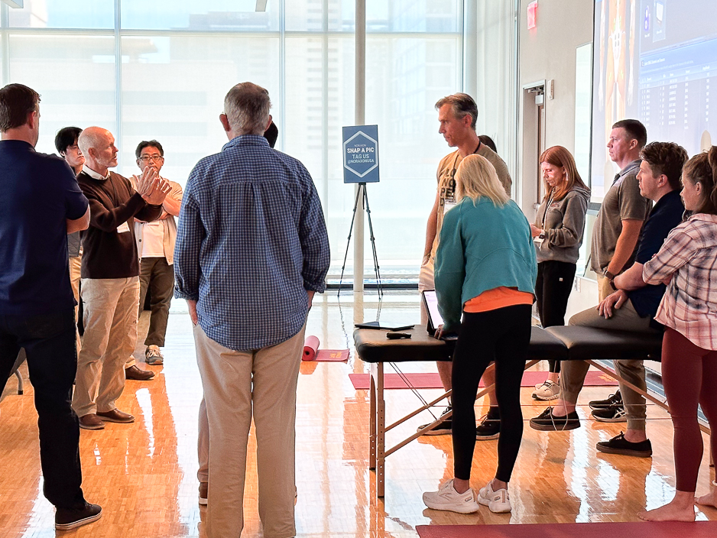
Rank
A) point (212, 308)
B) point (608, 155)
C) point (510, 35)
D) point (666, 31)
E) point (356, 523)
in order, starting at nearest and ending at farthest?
point (212, 308)
point (356, 523)
point (666, 31)
point (608, 155)
point (510, 35)

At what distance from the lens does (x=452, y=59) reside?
10.7 m

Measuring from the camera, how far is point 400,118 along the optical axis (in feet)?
35.0

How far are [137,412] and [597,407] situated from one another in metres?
2.66

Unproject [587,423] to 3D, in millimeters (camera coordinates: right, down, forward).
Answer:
(1264, 855, 4693)

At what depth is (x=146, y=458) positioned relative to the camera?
13.3 ft

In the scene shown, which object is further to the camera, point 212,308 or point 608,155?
point 608,155

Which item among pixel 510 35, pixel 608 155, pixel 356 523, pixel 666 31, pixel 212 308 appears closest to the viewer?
pixel 212 308

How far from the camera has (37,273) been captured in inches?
119

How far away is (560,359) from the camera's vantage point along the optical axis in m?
3.54

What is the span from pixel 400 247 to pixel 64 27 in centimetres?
490

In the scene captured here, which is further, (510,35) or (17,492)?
(510,35)

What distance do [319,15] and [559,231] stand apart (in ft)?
21.6

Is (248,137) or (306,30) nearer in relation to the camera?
(248,137)

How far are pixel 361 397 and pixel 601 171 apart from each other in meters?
2.57

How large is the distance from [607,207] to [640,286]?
740 millimetres

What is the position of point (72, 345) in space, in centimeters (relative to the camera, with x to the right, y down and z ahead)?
(-108, 29, 316)

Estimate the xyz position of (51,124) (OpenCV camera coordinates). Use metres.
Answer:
(-3.73, -1.75, 10.17)

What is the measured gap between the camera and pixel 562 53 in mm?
7292

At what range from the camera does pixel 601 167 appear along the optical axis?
6.25 metres

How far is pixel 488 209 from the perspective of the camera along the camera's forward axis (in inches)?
125

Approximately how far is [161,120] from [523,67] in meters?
4.48

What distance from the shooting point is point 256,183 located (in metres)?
2.76
